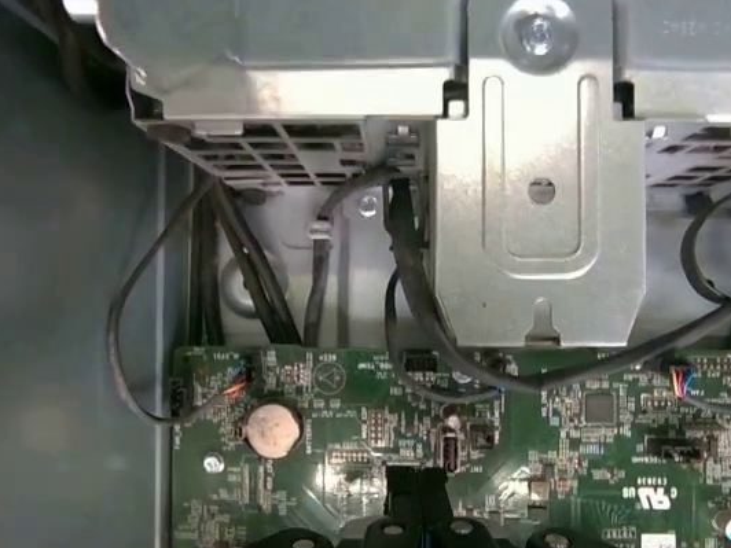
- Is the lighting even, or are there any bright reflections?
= The lighting is uneven, with bright reflections on the metal parts and a glare spot on the board.
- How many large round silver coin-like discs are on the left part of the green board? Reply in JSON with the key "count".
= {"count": 1}
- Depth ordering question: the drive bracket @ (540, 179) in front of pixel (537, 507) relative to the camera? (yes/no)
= Yes
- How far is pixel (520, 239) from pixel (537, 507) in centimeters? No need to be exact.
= 13
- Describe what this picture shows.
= The inside of an opened electronic device, with a green circuit board, dark cables and silver metal housings, seen above a black gripper at the bottom edge.
